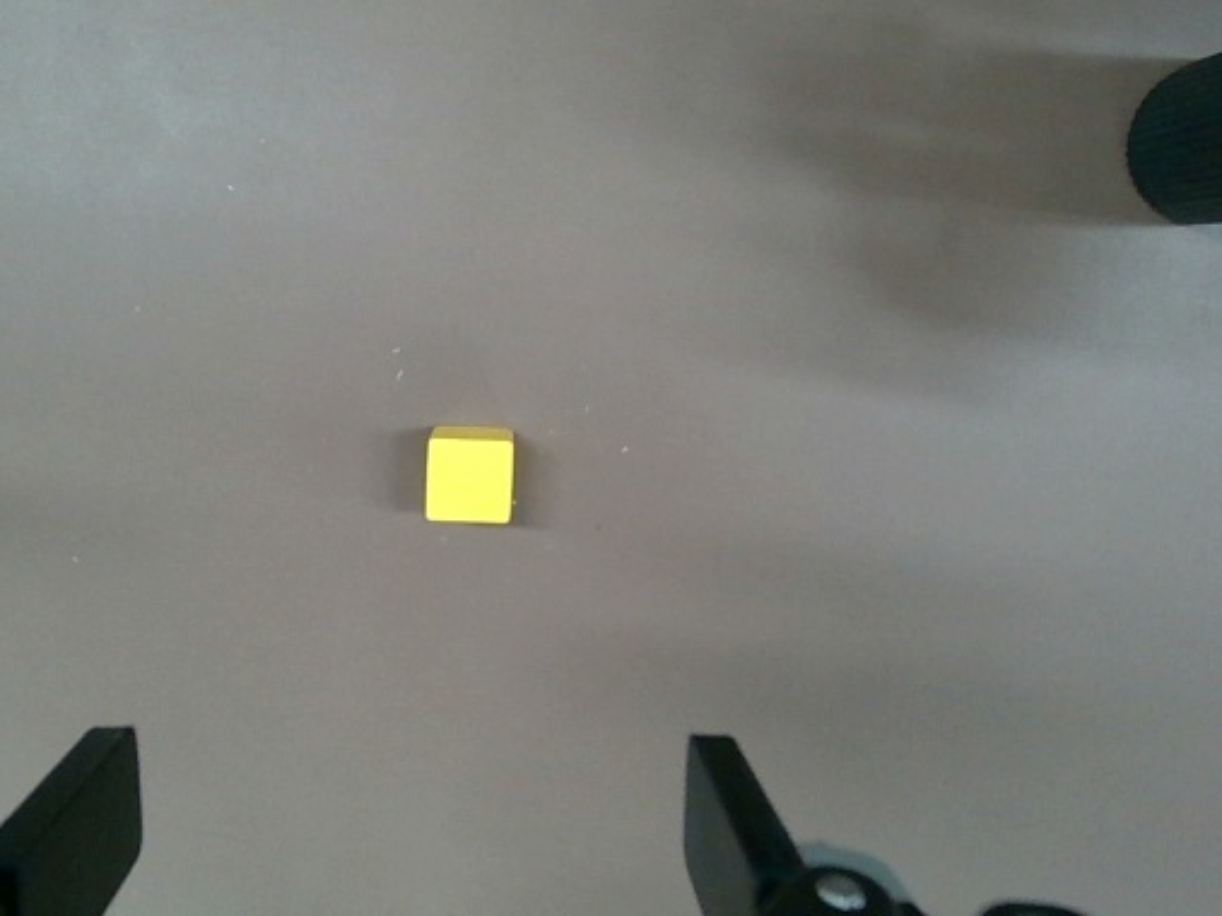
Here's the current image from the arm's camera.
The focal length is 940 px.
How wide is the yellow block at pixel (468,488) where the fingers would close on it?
Width-wise, the yellow block at pixel (468,488) comes in at 48mm.

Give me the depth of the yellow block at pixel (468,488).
The distance between the lens and the yellow block at pixel (468,488) is 539mm.

